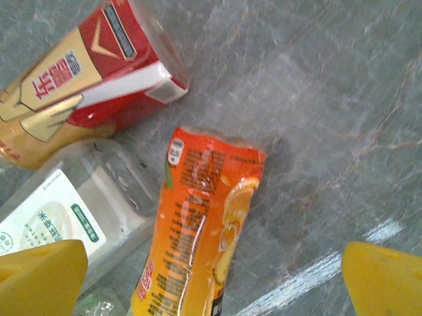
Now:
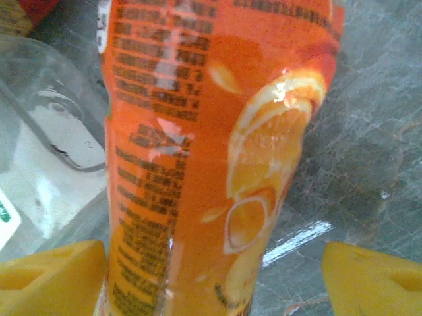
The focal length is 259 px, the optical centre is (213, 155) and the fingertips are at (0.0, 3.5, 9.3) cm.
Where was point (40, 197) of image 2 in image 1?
[124, 227]
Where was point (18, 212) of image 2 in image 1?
[105, 236]
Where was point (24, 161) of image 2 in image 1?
[118, 208]
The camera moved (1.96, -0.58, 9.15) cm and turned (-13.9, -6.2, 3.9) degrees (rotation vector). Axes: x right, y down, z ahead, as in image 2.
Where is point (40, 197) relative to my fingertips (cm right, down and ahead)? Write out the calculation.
In image 1: (124, 227)
Lens distortion: small
With the camera's turn undone = (124, 227) rotated by (13.9, 6.2, -3.9) degrees = (160, 166)
Disparity in x = 160 − 40 = 120 px
Pixels from centre = 160 − 213 = -53 px
Depth = (focal length × move right − pixels from centre × move ahead) ÷ disparity = (259 × 1.96 − (-53) × 9.15) ÷ 120 = (507.64 − (-484.95)) ÷ 120 = 992.59 ÷ 120 = 8.3 cm
Right of the camera = (x − centre x) × depth ÷ focal length = (40 − 213) × 8.3 ÷ 259 = -5.5 cm
Down from the camera = (y − centre y) × depth ÷ focal length = (197 − 155) × 8.3 ÷ 259 = 1.3 cm
Offset = (right, down, depth) − fingertips = (-5.5, 1.3, 8.3) − (0.0, 3.5, 9.3) = (-5.5, -2.2, -1.0) cm
Between the fingers? no
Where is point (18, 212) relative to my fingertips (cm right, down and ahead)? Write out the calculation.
In image 1: (105, 236)
Lens distortion: small
With the camera's turn undone = (105, 236) rotated by (13.9, 6.2, -3.9) degrees = (144, 175)
Disparity in x = 144 − 18 = 126 px
Pixels from centre = 144 − 213 = -69 px
Depth = (focal length × move right − pixels from centre × move ahead) ÷ disparity = (259 × 1.96 − (-69) × 9.15) ÷ 126 = (507.64 − (-631.35)) ÷ 126 = 1138.99 ÷ 126 = 9.0 cm
Right of the camera = (x − centre x) × depth ÷ focal length = (18 − 213) × 9.0 ÷ 259 = -6.8 cm
Down from the camera = (y − centre y) × depth ÷ focal length = (212 − 155) × 9.0 ÷ 259 = 2.0 cm
Offset = (right, down, depth) − fingertips = (-6.8, 2.0, 9.0) − (0.0, 3.5, 9.3) = (-6.8, -1.5, -0.3) cm
Between the fingers? no
